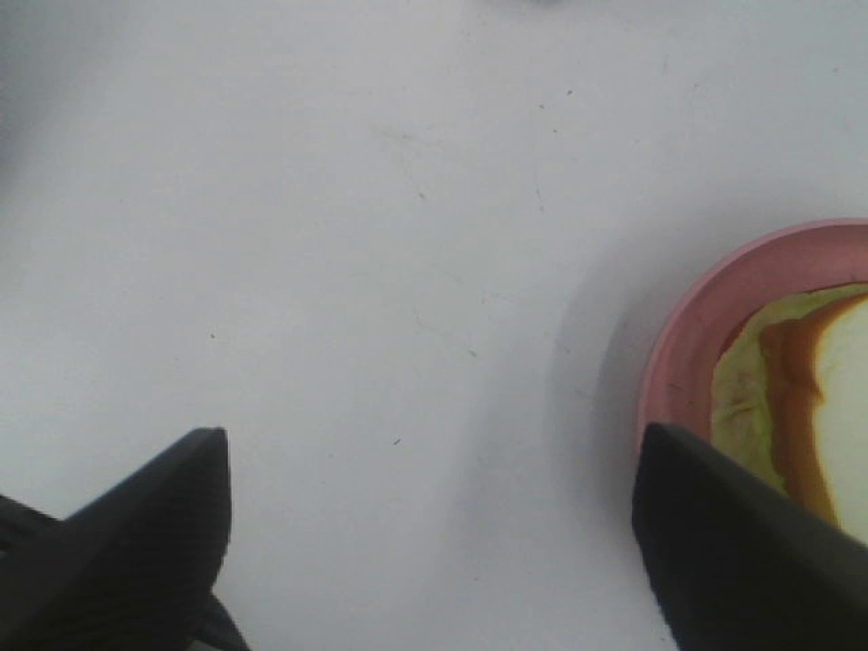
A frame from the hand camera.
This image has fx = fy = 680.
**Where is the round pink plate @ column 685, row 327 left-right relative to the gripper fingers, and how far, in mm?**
Right: 119 mm

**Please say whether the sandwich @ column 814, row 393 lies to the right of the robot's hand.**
Yes

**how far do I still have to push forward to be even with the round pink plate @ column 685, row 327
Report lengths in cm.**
Roughly 18.2 cm

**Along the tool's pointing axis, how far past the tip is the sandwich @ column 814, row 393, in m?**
Roughly 0.136 m

